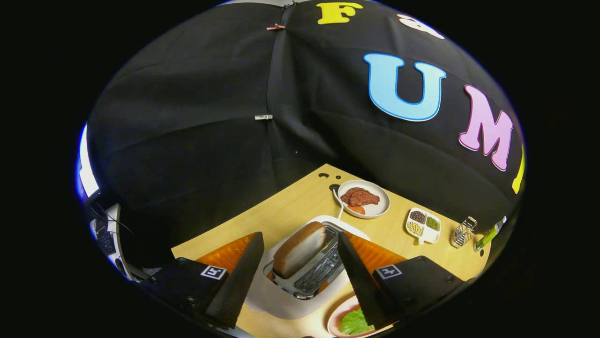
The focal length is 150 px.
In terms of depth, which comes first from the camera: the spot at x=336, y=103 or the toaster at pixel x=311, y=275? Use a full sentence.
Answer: Measured from the camera, the closer of the spot at x=336, y=103 and the toaster at pixel x=311, y=275 is the toaster at pixel x=311, y=275.
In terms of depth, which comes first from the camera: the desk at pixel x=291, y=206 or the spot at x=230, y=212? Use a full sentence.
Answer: Measured from the camera, the closer of the desk at pixel x=291, y=206 and the spot at x=230, y=212 is the desk at pixel x=291, y=206.
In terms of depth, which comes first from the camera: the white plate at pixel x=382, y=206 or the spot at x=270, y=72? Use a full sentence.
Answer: Measured from the camera, the closer of the white plate at pixel x=382, y=206 and the spot at x=270, y=72 is the white plate at pixel x=382, y=206.
